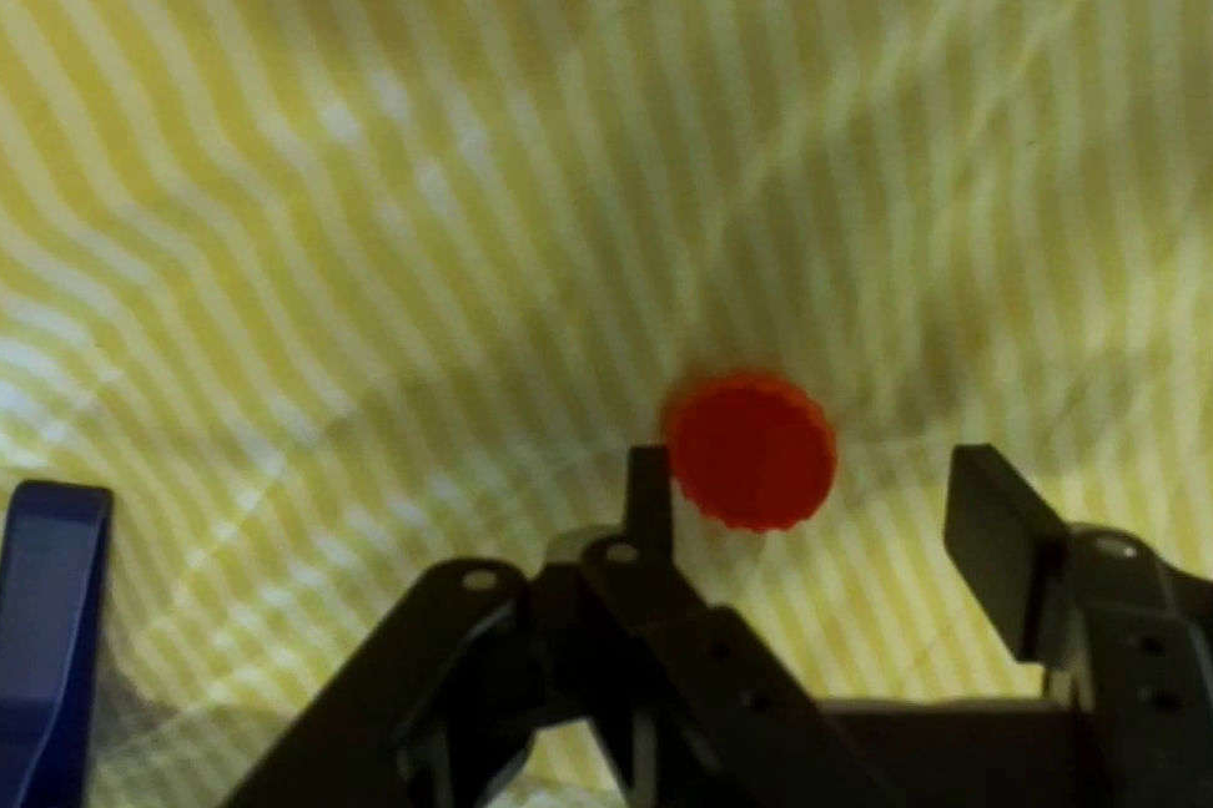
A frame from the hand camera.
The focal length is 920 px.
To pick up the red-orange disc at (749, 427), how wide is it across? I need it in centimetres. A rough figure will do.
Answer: approx. 3 centimetres
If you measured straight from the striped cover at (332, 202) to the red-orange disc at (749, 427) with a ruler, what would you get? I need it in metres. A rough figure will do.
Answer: approx. 0.08 metres
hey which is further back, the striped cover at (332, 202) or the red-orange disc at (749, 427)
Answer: the red-orange disc
